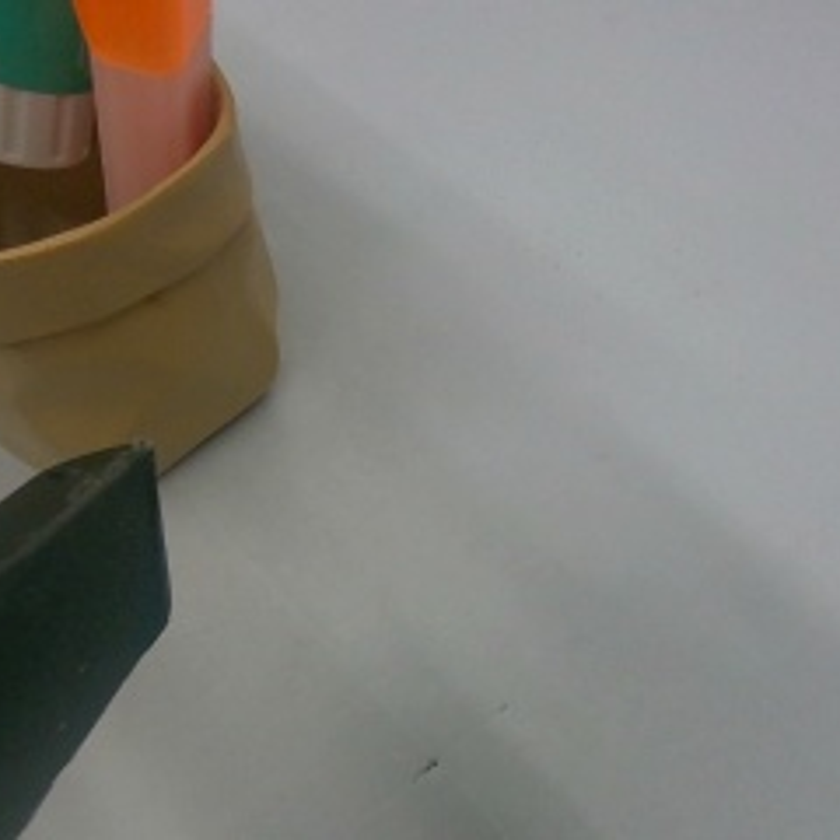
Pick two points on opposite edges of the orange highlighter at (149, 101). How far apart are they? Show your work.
Real size ≈ 1.8 cm
Opposite edges: (97, 104), (212, 99)
Size in the image = √((212 - 97)² + (104 - 99)²) = 115 px
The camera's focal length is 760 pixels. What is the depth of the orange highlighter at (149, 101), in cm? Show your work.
Distance from the camera = focal length × real size / size in the image = 760 × 1.8 / 115 = 11.9 cm
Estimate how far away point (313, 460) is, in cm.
18.0
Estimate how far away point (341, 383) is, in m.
0.19
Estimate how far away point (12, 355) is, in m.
0.12
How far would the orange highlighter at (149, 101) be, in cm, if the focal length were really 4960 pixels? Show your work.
Distance from the camera = focal length × real size / size in the image = 4960 × 1.8 / 115 = 77.6 cm
